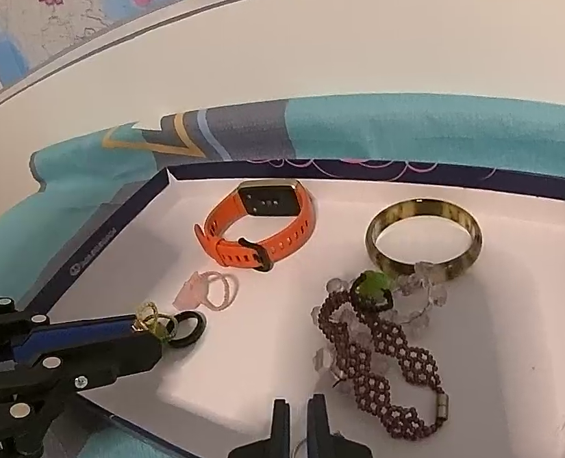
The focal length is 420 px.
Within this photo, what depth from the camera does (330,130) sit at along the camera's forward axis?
319mm

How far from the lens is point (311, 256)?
0.761 feet

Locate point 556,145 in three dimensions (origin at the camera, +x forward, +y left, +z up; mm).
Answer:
(234, -179, 64)

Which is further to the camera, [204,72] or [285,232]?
[204,72]

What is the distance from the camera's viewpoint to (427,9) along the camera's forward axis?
24.8cm

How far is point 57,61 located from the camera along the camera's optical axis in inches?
17.21

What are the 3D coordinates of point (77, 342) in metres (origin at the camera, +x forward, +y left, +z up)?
(0.145, 0.080, -0.041)

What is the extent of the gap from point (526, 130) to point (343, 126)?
0.441 feet

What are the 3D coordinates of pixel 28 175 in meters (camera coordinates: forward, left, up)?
(0.639, 0.442, 0.113)

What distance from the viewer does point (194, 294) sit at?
22.5 cm

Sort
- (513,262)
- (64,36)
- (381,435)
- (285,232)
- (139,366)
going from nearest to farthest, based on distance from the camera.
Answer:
(381,435) < (139,366) < (513,262) < (285,232) < (64,36)

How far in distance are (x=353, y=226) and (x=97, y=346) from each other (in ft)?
0.510

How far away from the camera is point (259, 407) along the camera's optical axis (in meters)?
0.164

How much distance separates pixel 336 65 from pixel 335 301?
205 millimetres

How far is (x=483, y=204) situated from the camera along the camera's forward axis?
217 mm

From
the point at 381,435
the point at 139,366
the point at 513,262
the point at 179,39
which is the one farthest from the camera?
the point at 179,39

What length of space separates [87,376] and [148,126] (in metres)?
0.329

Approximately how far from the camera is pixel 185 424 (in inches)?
6.52

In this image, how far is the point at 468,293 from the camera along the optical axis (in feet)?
0.596

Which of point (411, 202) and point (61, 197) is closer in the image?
point (411, 202)

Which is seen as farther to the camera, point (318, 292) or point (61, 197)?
point (61, 197)

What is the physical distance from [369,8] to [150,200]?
0.216m

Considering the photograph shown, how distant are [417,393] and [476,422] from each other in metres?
0.027
